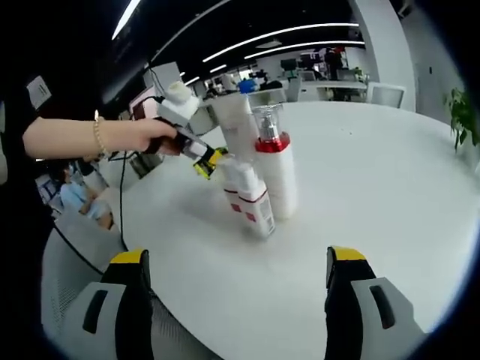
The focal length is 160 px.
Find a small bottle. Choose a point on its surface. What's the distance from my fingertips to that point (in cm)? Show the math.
Where the fingertips would meet: pixel (250, 245), depth ~ 12.8 cm
Small bottle: pixel (256, 206), depth ~ 18.0 cm
Ahead = object depth - fingertip depth = 18.0 - 12.8 = 5.2 cm
Right of the fingertips ~ 1.0 cm
Down from the fingertips ~ -2.6 cm
Total distance = sqrt(ahead**2 + right**2 + down**2) = sqrt(5.2**2 + 1.0**2 + (-2.6)**2) = 5.9 cm
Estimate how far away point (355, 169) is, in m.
0.271
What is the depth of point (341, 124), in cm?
46.8
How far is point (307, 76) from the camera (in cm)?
309.8
